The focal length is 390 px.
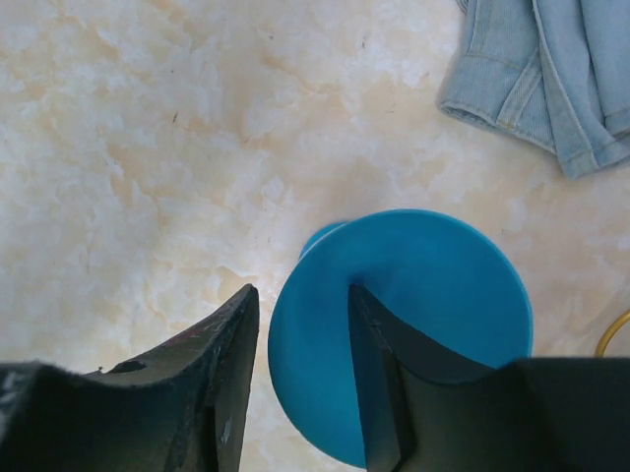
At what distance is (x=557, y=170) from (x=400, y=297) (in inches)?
8.51

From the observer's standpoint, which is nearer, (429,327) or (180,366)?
(180,366)

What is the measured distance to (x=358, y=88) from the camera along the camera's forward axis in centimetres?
28.1

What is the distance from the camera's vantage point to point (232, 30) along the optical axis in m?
0.281

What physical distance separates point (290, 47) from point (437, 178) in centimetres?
14.4

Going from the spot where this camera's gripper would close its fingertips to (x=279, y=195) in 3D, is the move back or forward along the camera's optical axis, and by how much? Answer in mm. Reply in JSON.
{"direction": "forward", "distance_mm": 135}

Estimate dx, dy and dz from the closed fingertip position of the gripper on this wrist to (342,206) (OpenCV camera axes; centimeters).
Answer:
(2.4, -4.4, 13.5)

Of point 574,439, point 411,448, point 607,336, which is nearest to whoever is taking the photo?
point 574,439

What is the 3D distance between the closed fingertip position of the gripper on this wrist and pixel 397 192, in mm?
158

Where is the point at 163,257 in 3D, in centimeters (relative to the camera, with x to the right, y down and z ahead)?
(-11.2, 1.3, 28.7)

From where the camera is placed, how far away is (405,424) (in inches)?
2.58

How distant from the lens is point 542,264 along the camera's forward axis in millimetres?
283

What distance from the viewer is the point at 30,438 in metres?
0.031

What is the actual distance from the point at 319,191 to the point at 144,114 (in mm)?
142

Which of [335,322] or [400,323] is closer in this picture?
[400,323]

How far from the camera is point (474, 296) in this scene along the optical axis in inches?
4.91

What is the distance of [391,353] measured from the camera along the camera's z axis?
0.269 feet

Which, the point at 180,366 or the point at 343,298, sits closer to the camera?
the point at 180,366

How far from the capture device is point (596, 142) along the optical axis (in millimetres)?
230

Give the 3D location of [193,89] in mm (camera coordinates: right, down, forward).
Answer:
(-90, -110, 283)

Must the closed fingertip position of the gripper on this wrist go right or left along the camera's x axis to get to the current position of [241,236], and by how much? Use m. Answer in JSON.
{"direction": "left", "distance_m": 0.050}

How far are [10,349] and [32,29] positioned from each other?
241 mm

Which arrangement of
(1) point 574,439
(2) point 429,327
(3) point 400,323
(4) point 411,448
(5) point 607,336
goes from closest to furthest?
1. (1) point 574,439
2. (4) point 411,448
3. (3) point 400,323
4. (2) point 429,327
5. (5) point 607,336

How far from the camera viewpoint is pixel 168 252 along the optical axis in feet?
0.940

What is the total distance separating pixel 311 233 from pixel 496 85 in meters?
0.161

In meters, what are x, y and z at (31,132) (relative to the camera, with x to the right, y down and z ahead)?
(-0.212, -0.080, 0.285)

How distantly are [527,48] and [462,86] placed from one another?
45 millimetres
